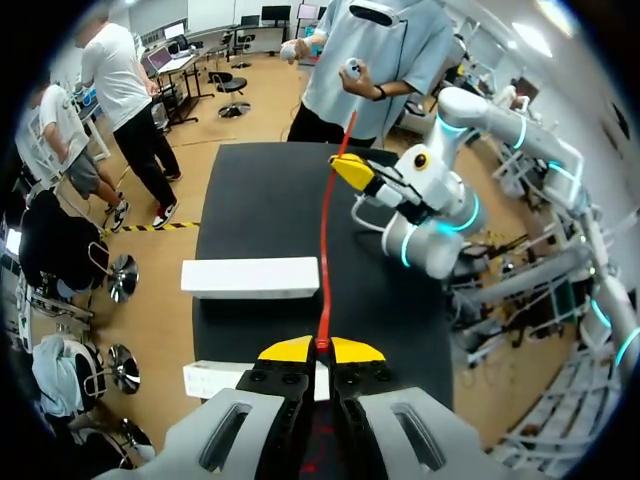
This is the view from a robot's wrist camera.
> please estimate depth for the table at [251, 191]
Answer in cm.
It's 57.7 cm away.
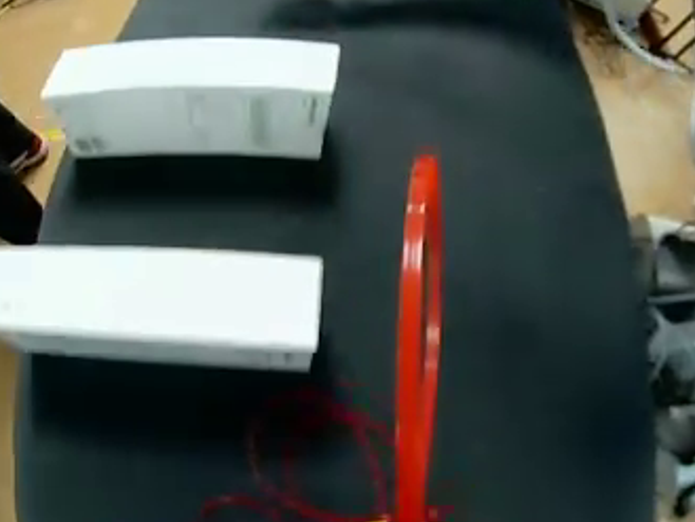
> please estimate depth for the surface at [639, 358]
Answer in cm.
It's 43.0 cm away.
